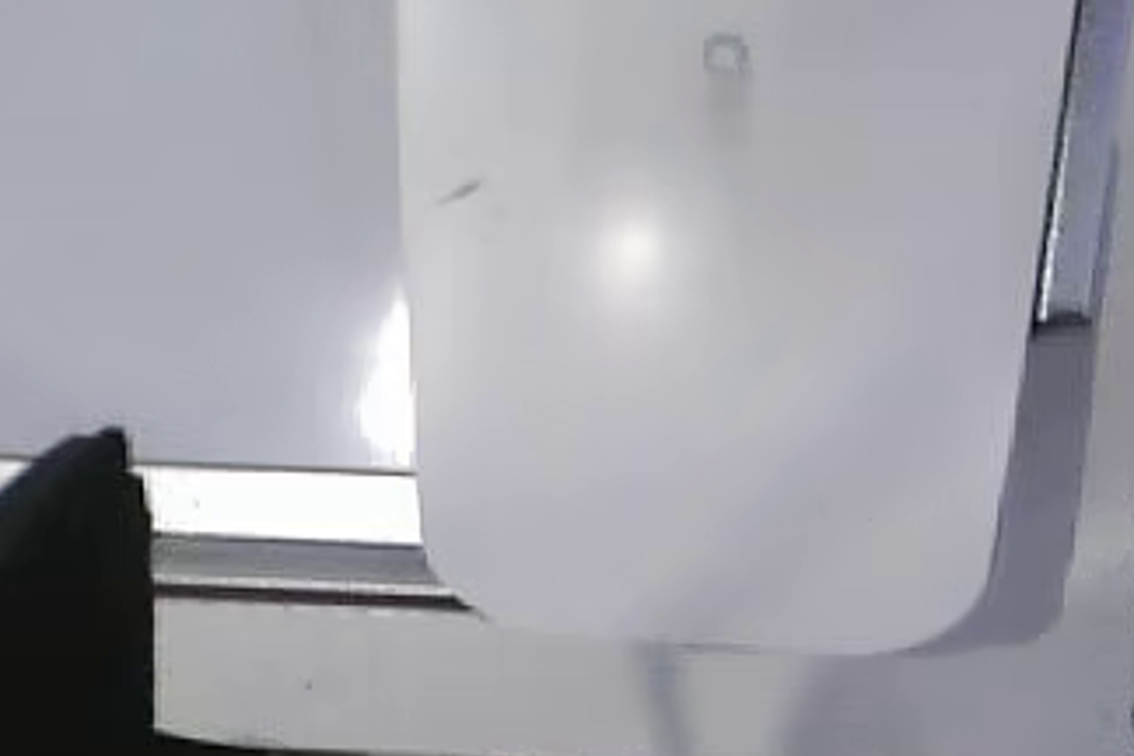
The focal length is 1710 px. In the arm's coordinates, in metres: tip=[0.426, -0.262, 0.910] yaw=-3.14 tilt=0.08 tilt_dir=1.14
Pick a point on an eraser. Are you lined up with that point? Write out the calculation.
Eraser: pixel (754, 33)
Where the gripper would land: (647, 187)
Gap right in the picture ≈ 0.009 m
Gap up in the picture ≈ 0.016 m
Picture right, in the arm's axes = (cos(yaw), sin(yaw)) = (cos(-3.14), sin(-3.14)) = (-1.000, -0.002)
Picture up, in the arm's axes = (-sin(yaw), cos(yaw)) = (0.002, -1.000)
Move = gap right × picture right + gap up × picture up = 0.009 × (-1.000, -0.002) + 0.016 × (0.002, -1.000) = (-0.009, -0.016) m
Target = tip + move = (0.426, -0.262) + (-0.009, -0.016) = (0.417, -0.278) m
Distance to move = √((-0.009)² + (-0.016)²) = 0.018 m
Lined up (within 0.02 m)? 0.018 < 0.02, so yes
